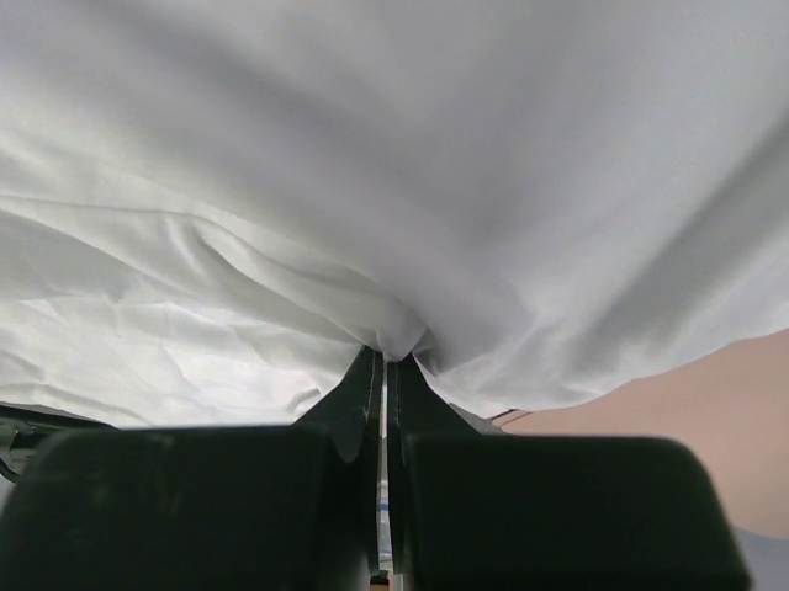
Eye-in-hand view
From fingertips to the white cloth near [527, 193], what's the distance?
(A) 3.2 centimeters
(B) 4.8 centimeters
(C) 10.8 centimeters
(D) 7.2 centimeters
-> (D) 7.2 centimeters
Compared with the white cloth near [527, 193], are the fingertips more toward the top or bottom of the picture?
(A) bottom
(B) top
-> (A) bottom
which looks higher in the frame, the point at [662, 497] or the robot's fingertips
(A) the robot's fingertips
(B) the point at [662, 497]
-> (A) the robot's fingertips
